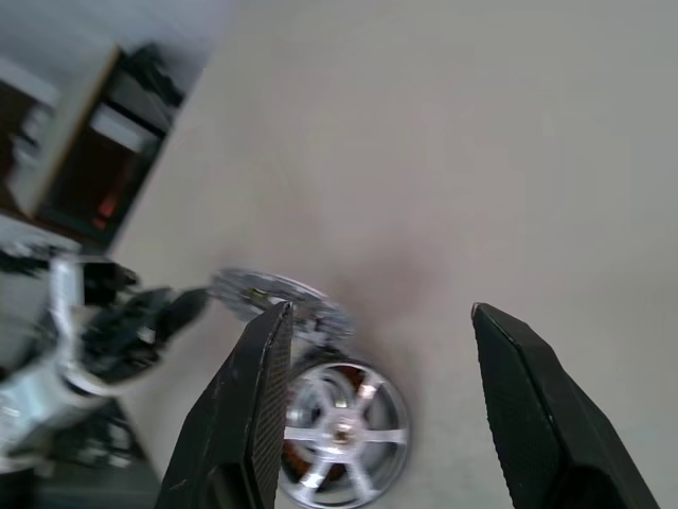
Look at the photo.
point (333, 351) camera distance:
11.3 inches.
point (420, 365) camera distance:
10.5 inches.
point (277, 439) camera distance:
3.2 inches.
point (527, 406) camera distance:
2.9 inches.
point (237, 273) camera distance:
9.4 inches.
